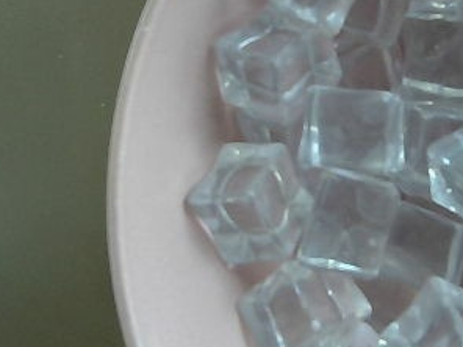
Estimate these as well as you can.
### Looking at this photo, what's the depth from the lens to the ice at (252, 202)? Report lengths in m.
0.182

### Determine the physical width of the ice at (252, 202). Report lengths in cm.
2.7

